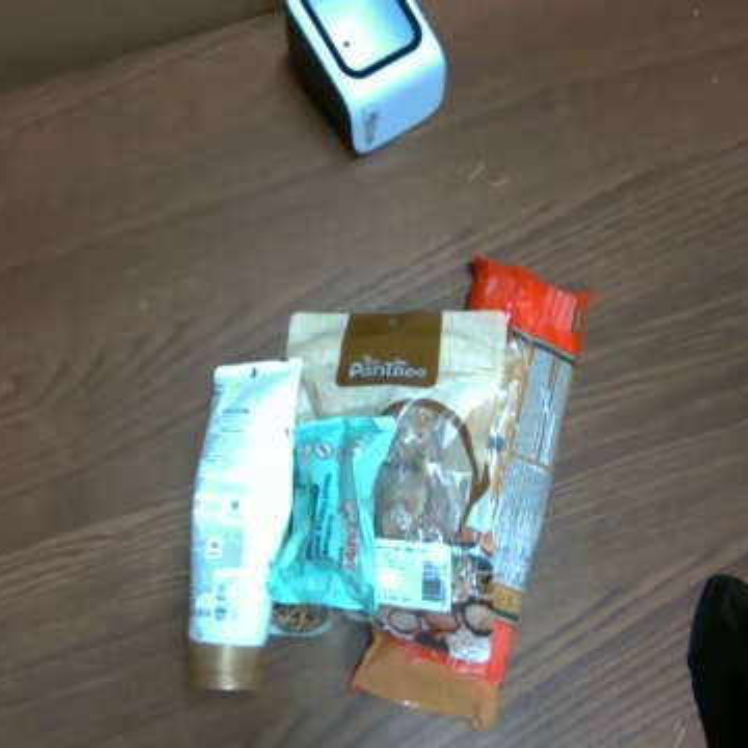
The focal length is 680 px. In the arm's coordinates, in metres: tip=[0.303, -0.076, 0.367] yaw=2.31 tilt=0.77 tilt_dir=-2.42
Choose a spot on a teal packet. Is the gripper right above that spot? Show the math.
Teal packet: at (325, 568)
Going straight down, the gripper lands at: (310, 596)
Offset right in the picture ≈ 0.009 m
Offset up in the picture ≈ 0.017 m
Picture right, in the arm's axes = (cos(yaw), sin(yaw)) = (cos(2.31), sin(2.31)) = (-0.674, 0.739)
Picture up, in the arm's axes = (-sin(yaw), cos(yaw)) = (-0.739, -0.674)
Move = offset right × picture right + offset up × picture up = 0.009 × (-0.674, 0.739) + 0.017 × (-0.739, -0.674) = (-0.019, -0.005) m
Target = tip + move = (0.303, -0.076) + (-0.019, -0.005) = (0.284, -0.081) m
Distance to move = √((-0.019)² + (-0.005)²) = 0.01965 m
Lined up (within 0.02 m)? 0.01965 < 0.02, so yes
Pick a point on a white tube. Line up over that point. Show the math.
White tube: at (246, 468)
Going straight down, the gripper lands at: (310, 596)
Offset right in the picture ≈ -0.043 m
Offset up in the picture ≈ 0.082 m
Picture right, in the arm's axes = (cos(yaw), sin(yaw)) = (cos(2.31), sin(2.31)) = (-0.674, 0.739)
Picture up, in the arm's axes = (-sin(yaw), cos(yaw)) = (-0.739, -0.674)
Move = offset right × picture right + offset up × picture up = -0.043 × (-0.674, 0.739) + 0.082 × (-0.739, -0.674) = (-0.032, -0.087) m
Target = tip + move = (0.303, -0.076) + (-0.032, -0.087) = (0.271, -0.163) m
Distance to move = √((-0.032)² + (-0.087)²) = 0.093 m
Lined up before the move (within 0.02 m)? 0.093 ≥ 0.02, so no
